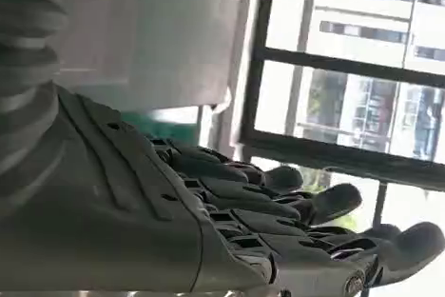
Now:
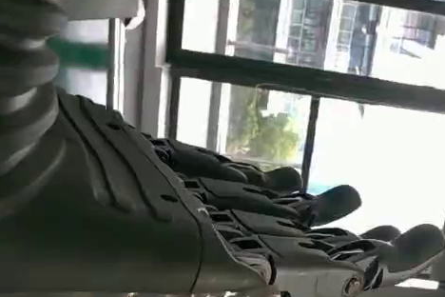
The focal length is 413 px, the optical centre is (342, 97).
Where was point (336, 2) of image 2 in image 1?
[401, 85]
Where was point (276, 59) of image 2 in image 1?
[340, 140]
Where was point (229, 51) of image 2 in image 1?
[298, 133]
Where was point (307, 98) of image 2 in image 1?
[374, 183]
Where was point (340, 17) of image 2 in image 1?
[405, 100]
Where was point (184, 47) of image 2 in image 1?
[257, 127]
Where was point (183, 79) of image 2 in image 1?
[253, 159]
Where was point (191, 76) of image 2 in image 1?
[261, 156]
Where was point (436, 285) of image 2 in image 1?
out of view
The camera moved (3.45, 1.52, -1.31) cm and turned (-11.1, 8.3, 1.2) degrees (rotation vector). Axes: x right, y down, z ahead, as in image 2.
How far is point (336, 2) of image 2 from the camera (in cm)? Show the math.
Match in image 1: (401, 85)
Lens distortion: small
Without the rotation = (401, 85) rotated by (11.1, -8.3, -1.2) degrees = (340, 3)
Disparity in x = 340 - 336 = 4 px, too small to triangulate
Depth ≈ 222.4 cm
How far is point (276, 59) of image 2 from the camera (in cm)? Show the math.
Match in image 1: (340, 140)
Lens distortion: small
Without the rotation = (340, 140) rotated by (11.1, -8.3, -1.2) degrees = (280, 60)
Disparity in x = 280 - 276 = 4 px, too small to triangulate
Depth ≈ 229.0 cm
